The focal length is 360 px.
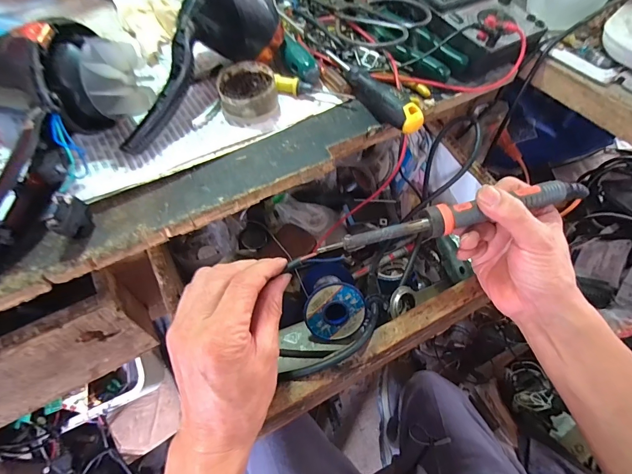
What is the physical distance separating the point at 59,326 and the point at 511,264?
15.55 inches

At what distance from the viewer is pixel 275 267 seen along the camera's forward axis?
0.884ft

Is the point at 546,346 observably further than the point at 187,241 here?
No

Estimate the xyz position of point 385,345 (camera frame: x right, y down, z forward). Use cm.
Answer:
(6.2, 9.8, 32.0)

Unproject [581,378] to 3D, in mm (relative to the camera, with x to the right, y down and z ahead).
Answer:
(221, 118, 295)

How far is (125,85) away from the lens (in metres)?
0.29

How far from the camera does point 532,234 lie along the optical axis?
0.28 metres

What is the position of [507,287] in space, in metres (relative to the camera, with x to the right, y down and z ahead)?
(0.169, 0.045, 0.314)

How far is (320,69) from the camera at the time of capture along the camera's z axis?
0.38m

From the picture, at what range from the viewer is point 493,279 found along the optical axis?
327 millimetres

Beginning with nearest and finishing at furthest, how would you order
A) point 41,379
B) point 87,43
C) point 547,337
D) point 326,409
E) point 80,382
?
point 87,43
point 547,337
point 41,379
point 80,382
point 326,409

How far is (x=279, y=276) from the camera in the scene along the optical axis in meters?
0.28

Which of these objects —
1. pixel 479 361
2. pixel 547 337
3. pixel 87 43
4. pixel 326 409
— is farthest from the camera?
pixel 479 361

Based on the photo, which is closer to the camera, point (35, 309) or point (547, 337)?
point (547, 337)

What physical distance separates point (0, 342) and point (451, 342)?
92.4 centimetres

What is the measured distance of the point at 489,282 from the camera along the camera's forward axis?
0.33 m

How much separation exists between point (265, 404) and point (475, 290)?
0.743 feet

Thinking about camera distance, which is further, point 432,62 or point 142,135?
point 432,62

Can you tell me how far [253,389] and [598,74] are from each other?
0.48 m

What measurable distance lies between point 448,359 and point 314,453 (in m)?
0.58

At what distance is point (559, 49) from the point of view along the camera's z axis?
0.41m

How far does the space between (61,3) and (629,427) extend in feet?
2.36

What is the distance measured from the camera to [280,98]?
0.37 meters
